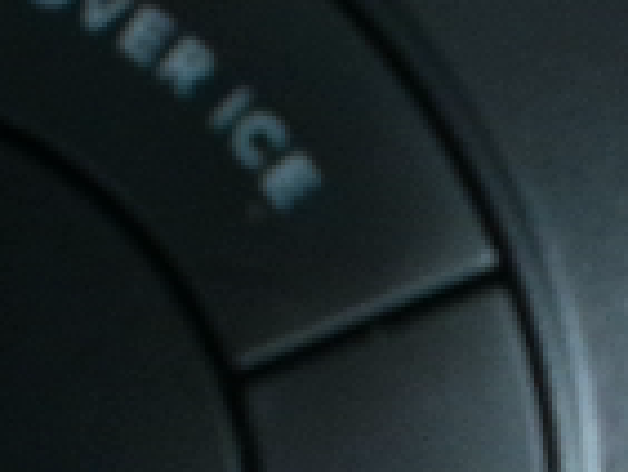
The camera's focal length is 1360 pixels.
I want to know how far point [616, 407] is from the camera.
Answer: The camera is 2.5 inches from point [616, 407].
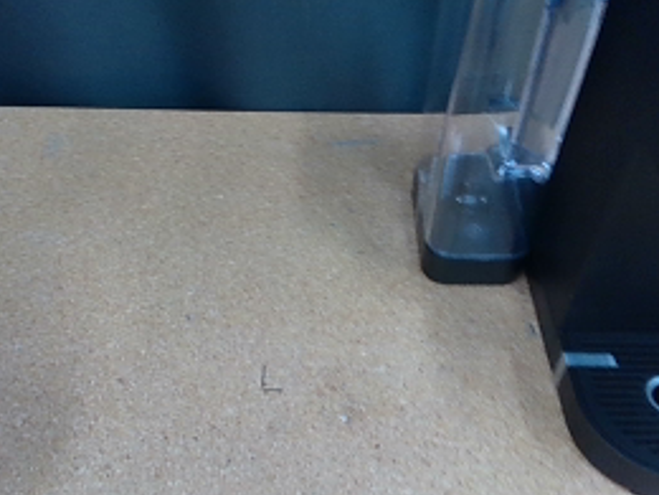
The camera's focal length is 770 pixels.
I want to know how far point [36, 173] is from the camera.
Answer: The camera is 25.9 inches from point [36, 173].
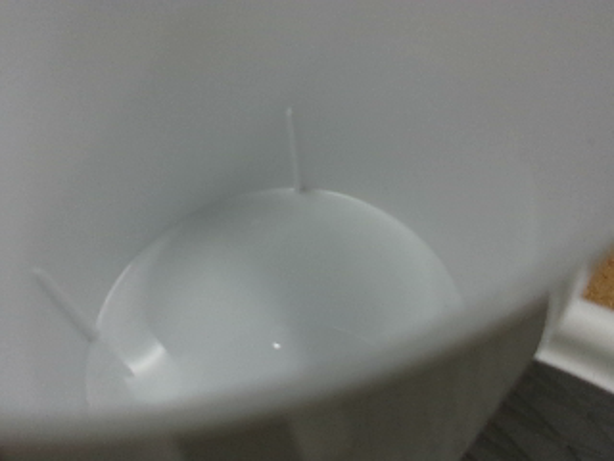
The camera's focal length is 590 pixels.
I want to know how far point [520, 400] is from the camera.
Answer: The camera is 5.6 inches from point [520, 400].
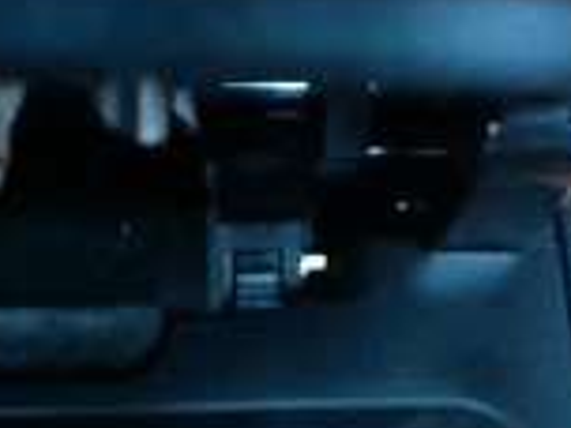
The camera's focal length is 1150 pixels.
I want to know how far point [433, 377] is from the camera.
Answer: The camera is 4.9 inches from point [433, 377].
